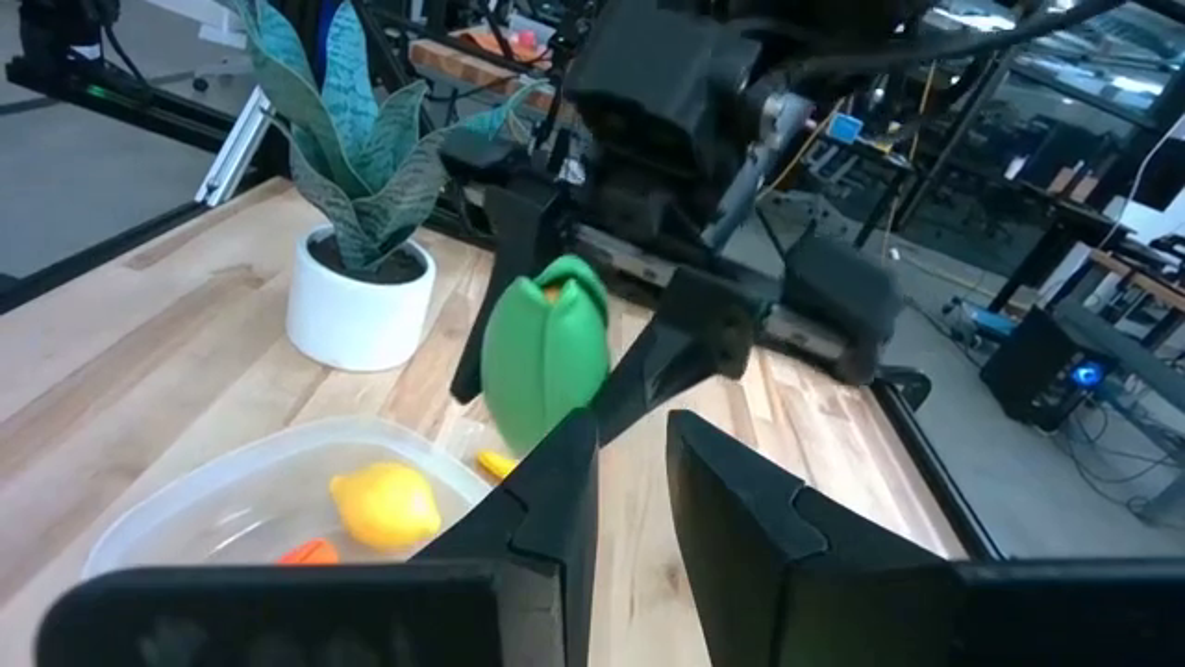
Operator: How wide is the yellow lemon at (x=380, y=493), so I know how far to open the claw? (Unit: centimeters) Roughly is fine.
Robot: It measures about 4 centimeters.
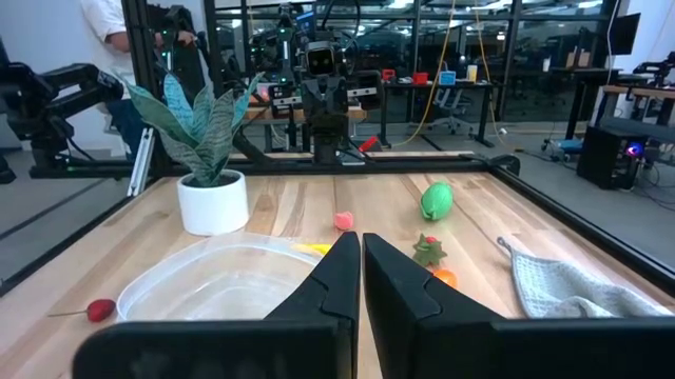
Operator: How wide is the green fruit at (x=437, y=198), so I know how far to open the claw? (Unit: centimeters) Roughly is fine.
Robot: It measures about 5 centimeters.
